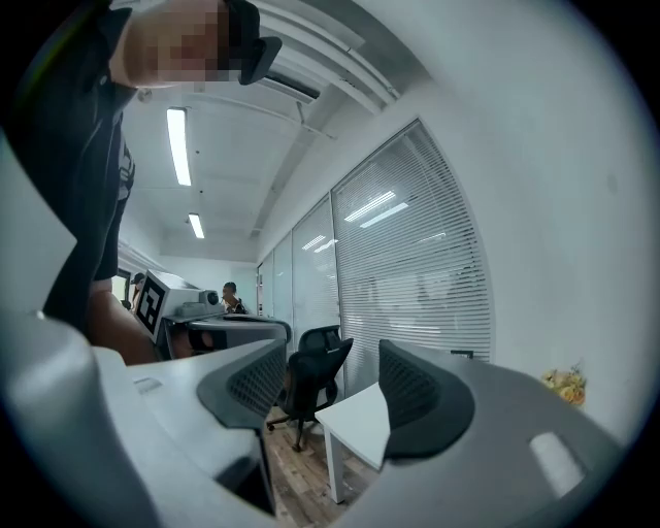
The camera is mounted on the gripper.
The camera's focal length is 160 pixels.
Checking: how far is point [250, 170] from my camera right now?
2.51 m

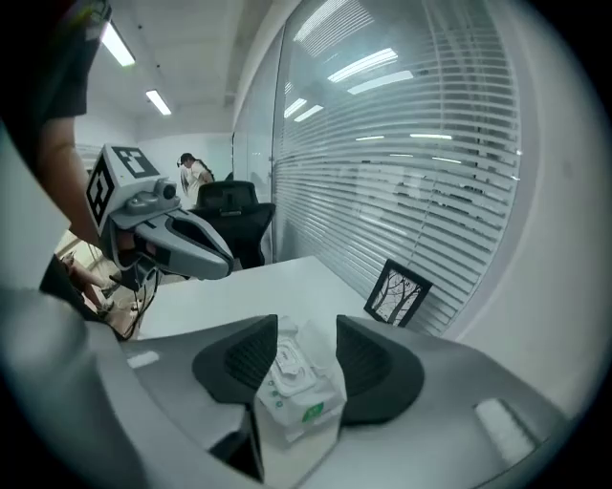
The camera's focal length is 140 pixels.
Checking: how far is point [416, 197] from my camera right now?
0.28 m

